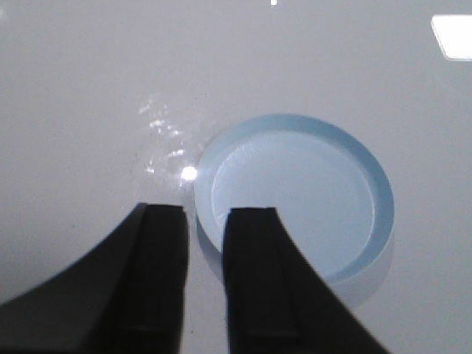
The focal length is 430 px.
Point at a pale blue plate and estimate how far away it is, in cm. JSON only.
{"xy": [295, 164], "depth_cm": 44.0}
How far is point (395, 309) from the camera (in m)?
0.357
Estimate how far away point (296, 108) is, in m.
0.483
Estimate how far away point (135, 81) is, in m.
0.507
